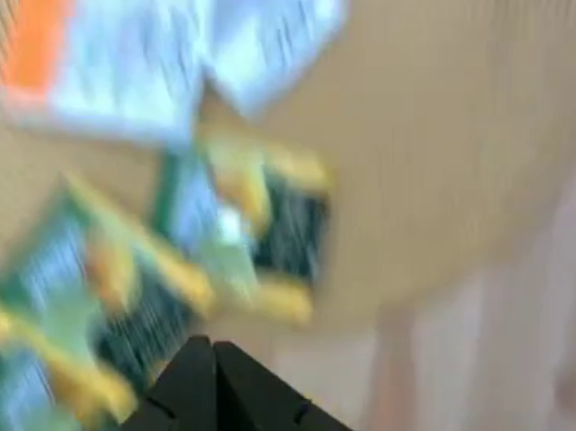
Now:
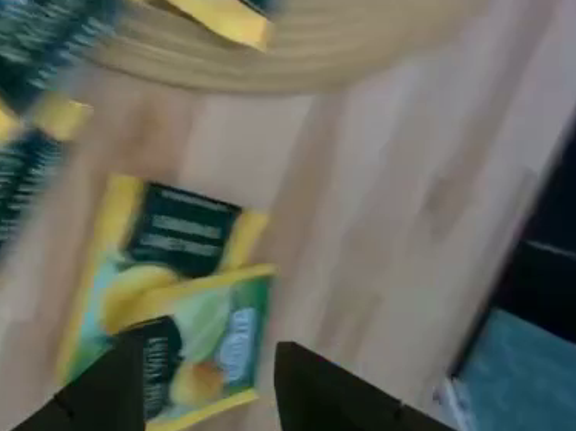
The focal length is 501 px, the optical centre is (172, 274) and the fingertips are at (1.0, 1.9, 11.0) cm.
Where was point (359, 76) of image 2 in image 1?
[421, 305]
